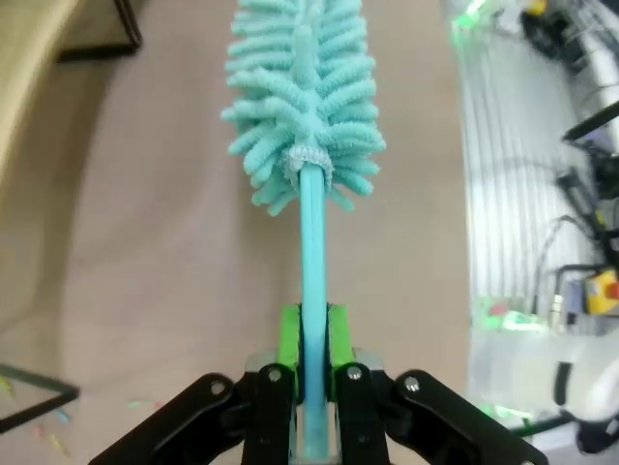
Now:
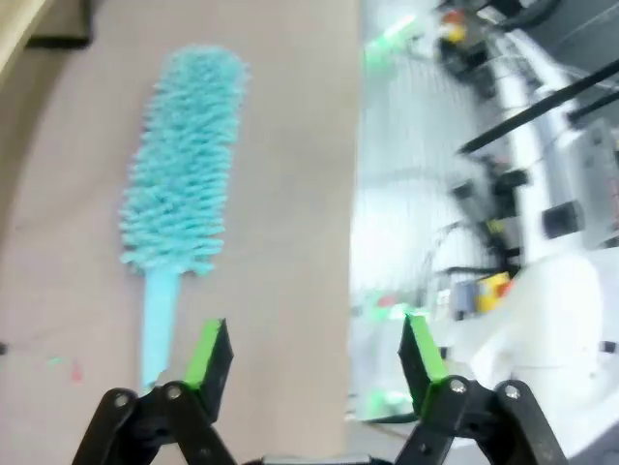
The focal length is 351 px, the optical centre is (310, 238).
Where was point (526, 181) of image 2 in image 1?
out of view
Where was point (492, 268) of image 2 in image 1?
[600, 265]
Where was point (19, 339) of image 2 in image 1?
[94, 381]
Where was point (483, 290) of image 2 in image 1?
[592, 289]
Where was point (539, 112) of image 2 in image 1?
out of view
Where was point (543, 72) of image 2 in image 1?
out of view
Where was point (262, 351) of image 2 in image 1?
hidden
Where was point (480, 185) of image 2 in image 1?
[582, 173]
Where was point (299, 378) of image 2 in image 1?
hidden
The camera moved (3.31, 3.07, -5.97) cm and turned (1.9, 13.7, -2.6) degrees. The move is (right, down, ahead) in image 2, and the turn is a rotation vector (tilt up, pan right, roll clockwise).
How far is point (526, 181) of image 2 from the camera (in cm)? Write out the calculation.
In image 1: out of view, so can't triangulate
Estimated depth ≈ 76.7 cm
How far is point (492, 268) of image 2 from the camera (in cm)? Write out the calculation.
In image 1: (600, 265)
Lens distortion: too large to triangulate
Estimated depth ≈ 78.2 cm
